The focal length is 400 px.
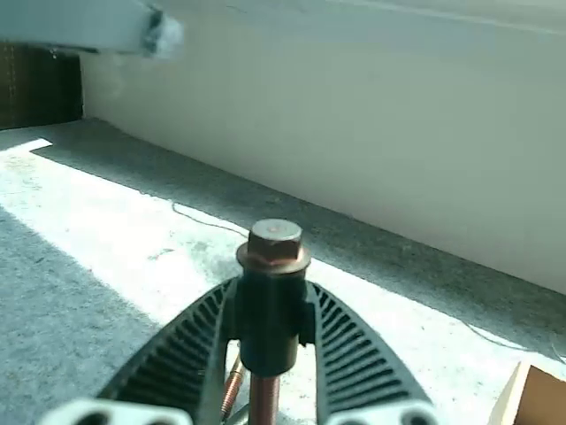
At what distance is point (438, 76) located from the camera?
0.41 metres

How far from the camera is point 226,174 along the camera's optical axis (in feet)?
1.89

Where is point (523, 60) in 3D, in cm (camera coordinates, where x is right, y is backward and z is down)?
(21.3, -37.0, -14.1)

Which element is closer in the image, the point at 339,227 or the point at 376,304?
the point at 376,304

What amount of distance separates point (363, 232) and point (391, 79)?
176 mm

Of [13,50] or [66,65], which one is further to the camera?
[66,65]

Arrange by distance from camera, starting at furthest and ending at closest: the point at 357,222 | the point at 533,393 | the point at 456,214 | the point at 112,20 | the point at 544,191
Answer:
the point at 357,222 → the point at 456,214 → the point at 544,191 → the point at 533,393 → the point at 112,20

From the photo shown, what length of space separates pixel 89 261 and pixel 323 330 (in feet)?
1.03

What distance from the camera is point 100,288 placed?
32.6cm

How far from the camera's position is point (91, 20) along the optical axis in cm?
9.4

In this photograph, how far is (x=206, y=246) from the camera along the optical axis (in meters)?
0.40

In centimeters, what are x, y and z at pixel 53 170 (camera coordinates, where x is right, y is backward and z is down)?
(-30.4, -50.9, -5.4)

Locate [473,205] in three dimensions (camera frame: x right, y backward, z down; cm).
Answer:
(19.7, -43.7, -0.8)

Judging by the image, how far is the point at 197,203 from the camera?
1.593 feet

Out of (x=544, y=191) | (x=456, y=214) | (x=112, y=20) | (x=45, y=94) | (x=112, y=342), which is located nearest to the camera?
(x=112, y=20)

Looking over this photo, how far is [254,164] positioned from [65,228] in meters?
0.25

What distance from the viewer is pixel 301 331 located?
120mm

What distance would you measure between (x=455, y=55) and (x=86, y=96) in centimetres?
60.6

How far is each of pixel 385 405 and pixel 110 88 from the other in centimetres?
70.9

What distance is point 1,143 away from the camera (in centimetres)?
56.1

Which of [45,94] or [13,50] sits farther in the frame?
[45,94]

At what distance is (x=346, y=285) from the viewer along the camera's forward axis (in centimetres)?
37.8

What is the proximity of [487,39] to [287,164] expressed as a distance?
267mm
